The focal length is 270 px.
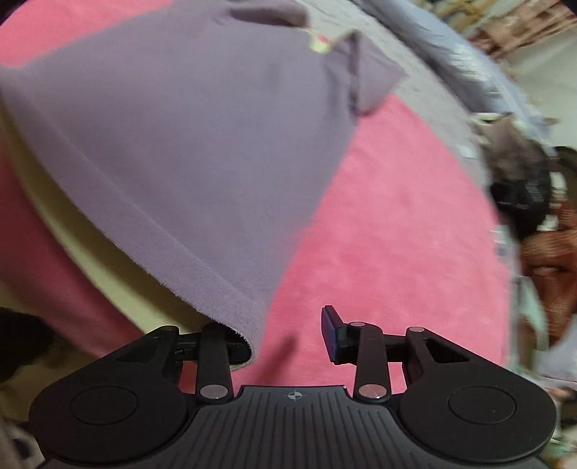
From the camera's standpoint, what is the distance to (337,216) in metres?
0.250

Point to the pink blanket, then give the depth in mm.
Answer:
(390, 231), 289 mm

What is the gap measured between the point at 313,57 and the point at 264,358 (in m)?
0.375

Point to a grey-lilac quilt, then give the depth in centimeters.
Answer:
(451, 61), 67.1 centimeters

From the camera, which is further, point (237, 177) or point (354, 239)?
point (354, 239)

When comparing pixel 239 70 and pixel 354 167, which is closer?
pixel 239 70

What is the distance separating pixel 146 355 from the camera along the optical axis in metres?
0.074

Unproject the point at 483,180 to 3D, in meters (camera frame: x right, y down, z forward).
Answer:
(0.531, -0.195, 0.611)

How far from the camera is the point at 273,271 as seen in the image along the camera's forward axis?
0.193m

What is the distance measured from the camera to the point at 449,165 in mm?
494

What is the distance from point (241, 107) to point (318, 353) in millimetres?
222

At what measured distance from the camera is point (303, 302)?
202mm

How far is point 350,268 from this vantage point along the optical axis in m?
0.237

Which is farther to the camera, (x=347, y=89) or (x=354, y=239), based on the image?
(x=347, y=89)

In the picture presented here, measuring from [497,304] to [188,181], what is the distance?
56.0 cm

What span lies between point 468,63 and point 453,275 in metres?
0.877

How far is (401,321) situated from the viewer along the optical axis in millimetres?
252

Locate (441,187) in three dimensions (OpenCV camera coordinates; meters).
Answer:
(0.261, -0.111, 0.424)

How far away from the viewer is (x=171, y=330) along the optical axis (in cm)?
8.7
